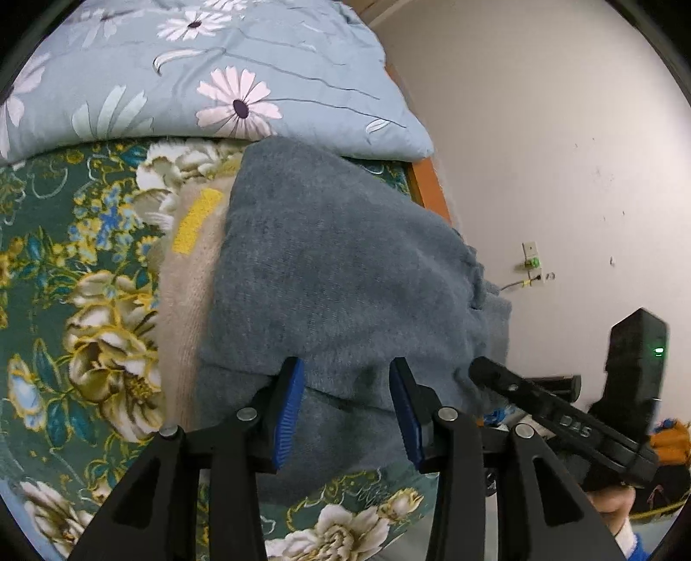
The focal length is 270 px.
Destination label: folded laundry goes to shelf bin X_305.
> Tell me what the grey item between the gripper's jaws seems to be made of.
Soft knitted fabric
> How much more distant than the surface at (334, 262) is the socket seen at (530, 259)?
By about 106.4 centimeters.
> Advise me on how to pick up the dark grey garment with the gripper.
Pinch a raised fold of the fabric gently and lift slowly so it doesn't snag the bedding underneath.
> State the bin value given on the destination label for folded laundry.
The label gives the bin as X_305.
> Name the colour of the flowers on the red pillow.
The pillow is light blue; its flowers are pinkish-white.
> What's the depth of the grey-blue knitted sweater seen at (337, 268) in this frame?
Roughly 12.4 centimeters from the viewpoint.
> The grey-blue knitted sweater seen at (337, 268) to the socket seen at (530, 259), how far?
Somewhere around 148.4 centimeters.
> What distance is there between the surface at (251, 323) and the surface at (267, 260)?
The distance is about 2.7 centimeters.
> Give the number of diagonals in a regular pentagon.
Five diagonals
